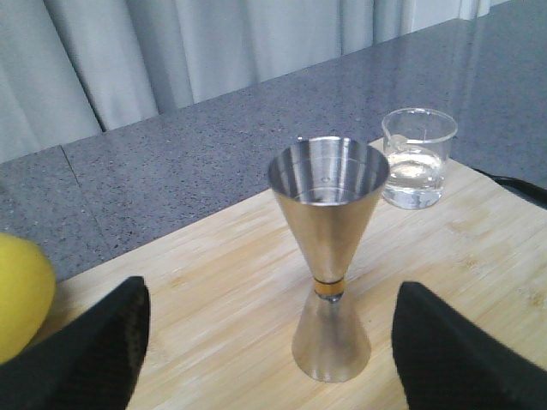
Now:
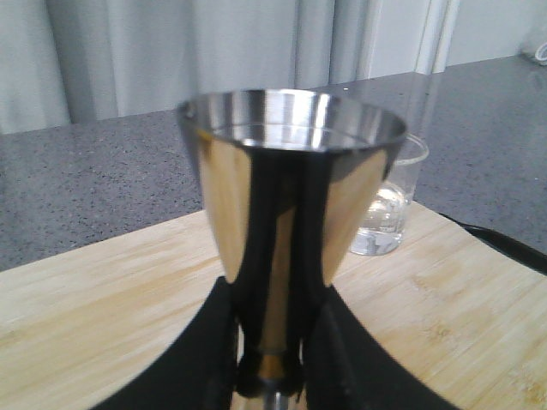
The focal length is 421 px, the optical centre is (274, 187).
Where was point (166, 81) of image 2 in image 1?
[230, 66]
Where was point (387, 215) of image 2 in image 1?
[428, 178]
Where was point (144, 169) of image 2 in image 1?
[227, 149]
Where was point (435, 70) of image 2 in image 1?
[480, 13]
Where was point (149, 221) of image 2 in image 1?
[242, 193]
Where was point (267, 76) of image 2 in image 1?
[315, 45]
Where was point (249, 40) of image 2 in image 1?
[296, 17]
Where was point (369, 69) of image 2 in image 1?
[412, 21]
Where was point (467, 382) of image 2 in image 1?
[487, 294]
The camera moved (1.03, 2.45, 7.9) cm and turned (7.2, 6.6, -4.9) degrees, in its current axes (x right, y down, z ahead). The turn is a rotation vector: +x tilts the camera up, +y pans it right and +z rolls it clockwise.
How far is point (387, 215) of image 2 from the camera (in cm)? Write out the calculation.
In image 1: (428, 178)
Lens distortion: small
Without the rotation = (428, 178) rotated by (-7.2, -6.6, 4.9) degrees = (374, 241)
Shift in y = 241 - 215 = 26 px
Pixels from centre = 241 - 187 = 54 px
Depth = (focal length * move down - pixels from centre * move ahead) / shift = (421 * 2.45 - 54 * 7.9) / 26 = (1031.45 - 426.6) / 26 = 604.85 / 26 = 23.3 cm
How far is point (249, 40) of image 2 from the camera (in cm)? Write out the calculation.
In image 1: (296, 17)
Lens distortion: small
Without the rotation = (296, 17) rotated by (-7.2, -6.6, 4.9) degrees = (259, 76)
Shift in y = 76 - 40 = 36 px
Pixels from centre = 76 - 187 = -111 px
Depth = (focal length * move down - pixels from centre * move ahead) / shift = (421 * 2.45 - (-111) * 7.9) / 36 = (1031.45 - (-876.9)) / 36 = 1908.35 / 36 = 53.0 cm
